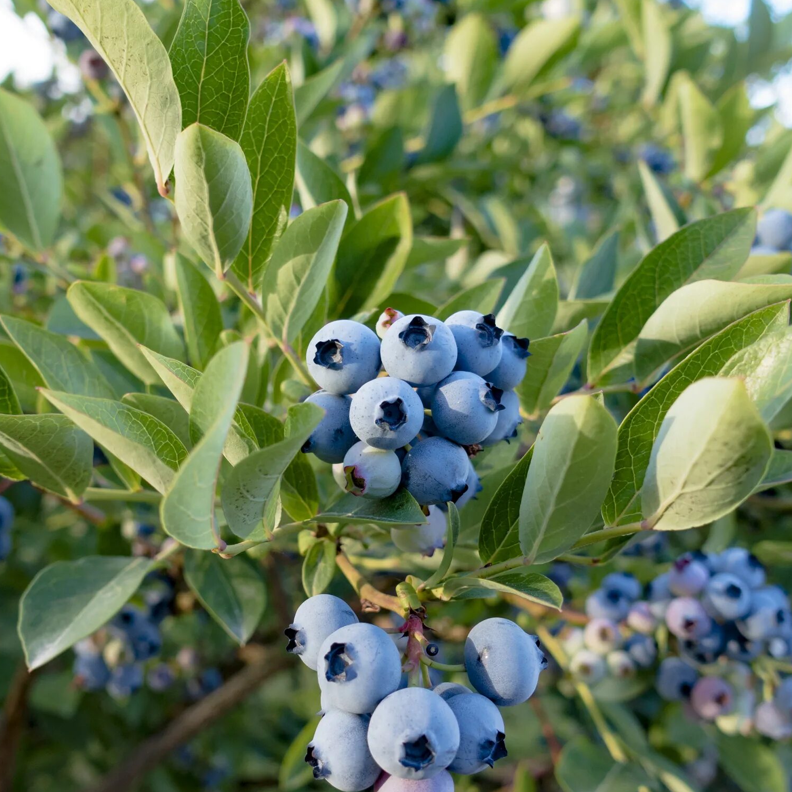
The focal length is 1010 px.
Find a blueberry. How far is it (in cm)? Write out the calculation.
Position in the image: (357, 668)
Endpoints: (338, 709), (376, 627)
Apparent span = √((376 − 338)² + (709 − 627)²) = 90 px
Physical span ≈ 1.5 cm
Distance = focal length × physical span / apparent span = 1010 × 1.5 / 90 = 16.8 cm
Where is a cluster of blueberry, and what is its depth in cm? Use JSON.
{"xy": [704, 641], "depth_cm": 28.5}
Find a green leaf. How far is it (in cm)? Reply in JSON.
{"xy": [112, 39], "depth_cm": 18.3}
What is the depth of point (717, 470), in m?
0.16
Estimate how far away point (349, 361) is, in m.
0.18
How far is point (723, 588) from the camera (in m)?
0.28
